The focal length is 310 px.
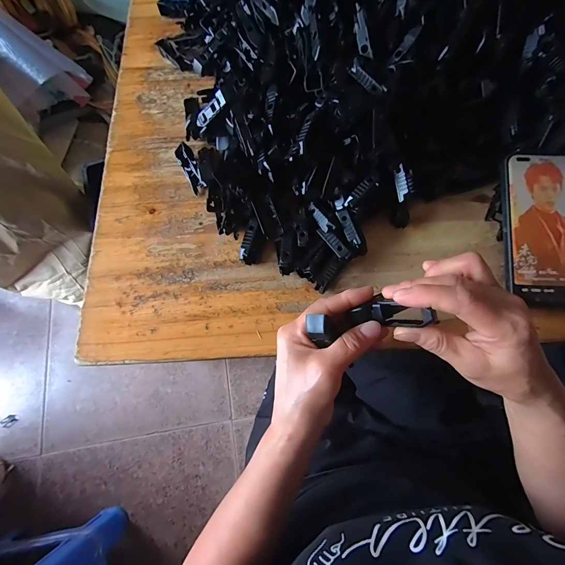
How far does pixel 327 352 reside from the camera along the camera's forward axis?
0.738 ft

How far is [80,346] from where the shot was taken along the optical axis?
0.31m

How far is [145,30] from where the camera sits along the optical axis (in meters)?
0.45

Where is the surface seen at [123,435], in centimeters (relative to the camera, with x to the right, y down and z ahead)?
(-50.2, 48.4, 96.3)

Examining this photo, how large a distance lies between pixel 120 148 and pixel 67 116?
106.2 cm

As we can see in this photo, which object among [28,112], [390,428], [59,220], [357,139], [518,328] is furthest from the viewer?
[28,112]

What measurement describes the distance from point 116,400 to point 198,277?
881 mm

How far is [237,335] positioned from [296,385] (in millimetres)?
103

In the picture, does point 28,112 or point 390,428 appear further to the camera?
point 28,112

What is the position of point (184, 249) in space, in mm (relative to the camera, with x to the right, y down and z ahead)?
(-110, -38, 345)

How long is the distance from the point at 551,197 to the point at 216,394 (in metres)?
0.94

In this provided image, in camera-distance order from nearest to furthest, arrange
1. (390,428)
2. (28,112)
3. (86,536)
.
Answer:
(390,428), (86,536), (28,112)

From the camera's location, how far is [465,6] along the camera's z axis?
305 mm

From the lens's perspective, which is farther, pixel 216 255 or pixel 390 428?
pixel 390 428

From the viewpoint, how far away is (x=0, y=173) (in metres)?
0.71

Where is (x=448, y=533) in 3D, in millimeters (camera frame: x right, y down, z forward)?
(112, 170, 206)

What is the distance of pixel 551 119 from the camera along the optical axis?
33.6cm

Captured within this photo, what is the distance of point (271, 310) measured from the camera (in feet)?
1.05

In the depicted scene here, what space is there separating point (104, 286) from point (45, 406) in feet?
3.23

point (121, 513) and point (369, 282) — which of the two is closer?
point (369, 282)

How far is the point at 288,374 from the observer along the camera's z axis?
0.768ft

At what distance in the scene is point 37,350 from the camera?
3.582 ft

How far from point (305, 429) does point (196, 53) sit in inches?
19.35
